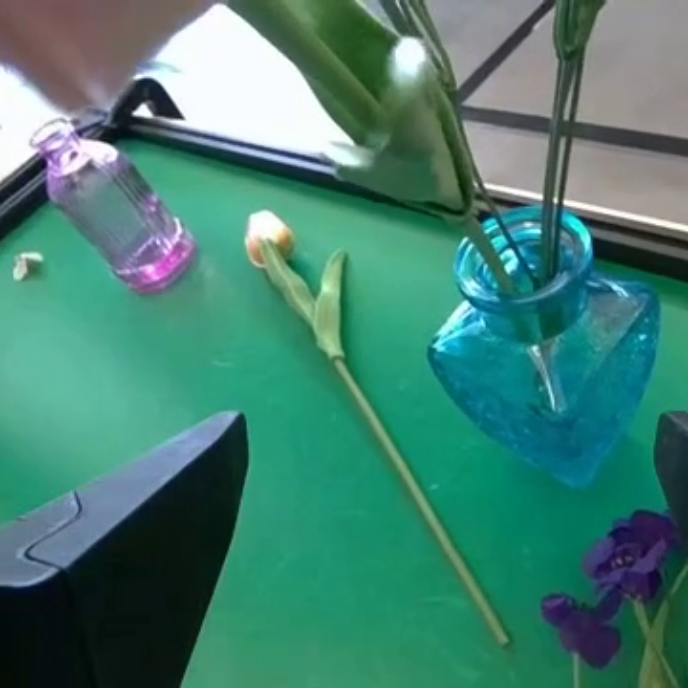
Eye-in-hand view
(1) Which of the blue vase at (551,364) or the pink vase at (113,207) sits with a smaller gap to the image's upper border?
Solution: the pink vase
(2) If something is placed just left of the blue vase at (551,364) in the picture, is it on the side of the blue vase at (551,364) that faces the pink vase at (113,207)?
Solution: yes
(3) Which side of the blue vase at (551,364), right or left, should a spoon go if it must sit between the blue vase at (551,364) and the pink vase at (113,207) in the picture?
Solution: left
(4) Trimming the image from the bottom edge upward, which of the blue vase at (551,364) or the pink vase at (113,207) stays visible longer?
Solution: the pink vase
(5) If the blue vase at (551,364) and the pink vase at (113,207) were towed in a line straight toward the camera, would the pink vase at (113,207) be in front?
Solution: no
